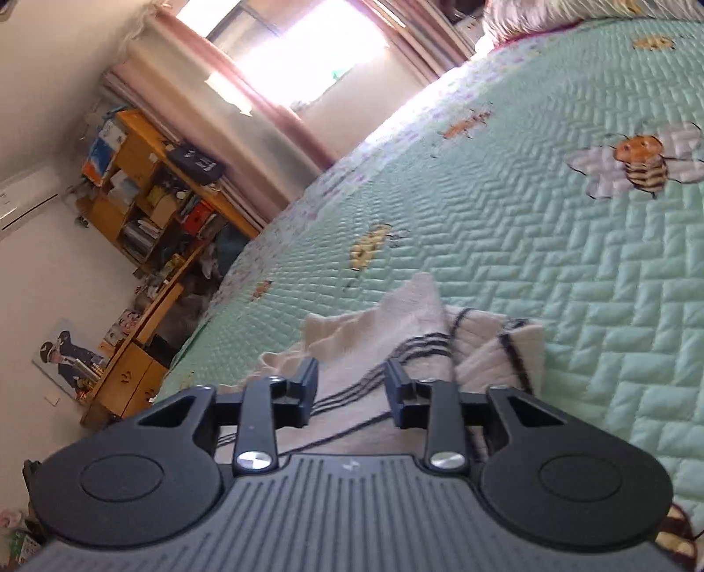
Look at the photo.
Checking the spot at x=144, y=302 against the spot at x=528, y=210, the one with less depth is the spot at x=528, y=210.
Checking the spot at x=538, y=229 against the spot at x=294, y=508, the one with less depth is the spot at x=294, y=508.
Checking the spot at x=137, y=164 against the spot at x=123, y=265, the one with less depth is the spot at x=137, y=164.
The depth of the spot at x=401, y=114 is 1.2 meters.
